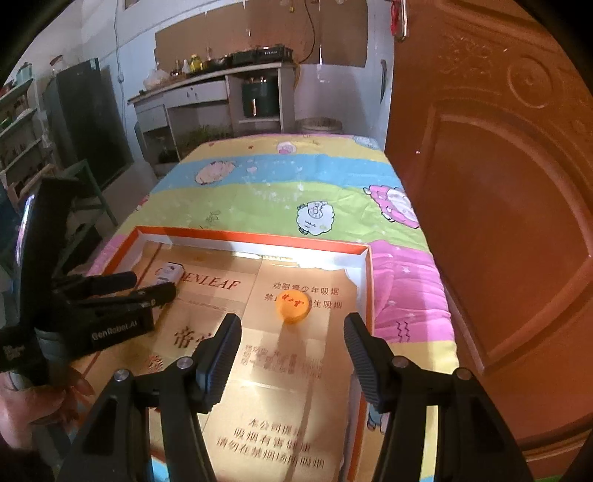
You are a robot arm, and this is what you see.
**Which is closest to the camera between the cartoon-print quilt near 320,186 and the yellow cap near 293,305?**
the yellow cap

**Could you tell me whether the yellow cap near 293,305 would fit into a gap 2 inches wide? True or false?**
true

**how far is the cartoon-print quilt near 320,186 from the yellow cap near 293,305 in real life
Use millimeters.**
about 222 millimeters

